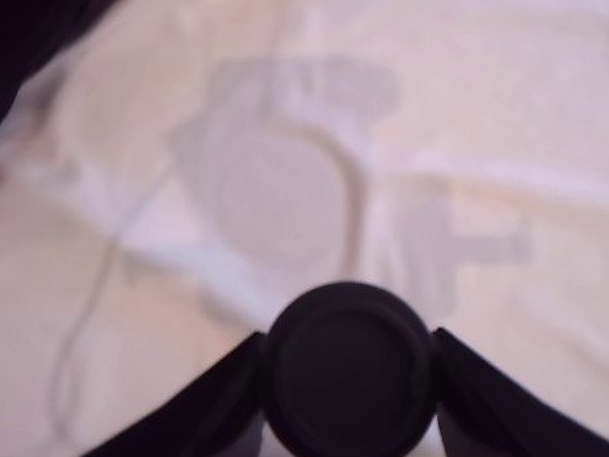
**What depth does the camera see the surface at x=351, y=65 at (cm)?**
31.6 centimetres.

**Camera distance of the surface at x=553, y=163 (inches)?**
11.9 inches.

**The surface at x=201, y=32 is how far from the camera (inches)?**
12.8 inches.

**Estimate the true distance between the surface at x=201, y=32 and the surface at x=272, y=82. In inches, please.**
2.0 inches.

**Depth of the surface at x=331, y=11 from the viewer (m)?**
0.322 metres.

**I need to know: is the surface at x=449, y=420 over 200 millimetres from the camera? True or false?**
False.

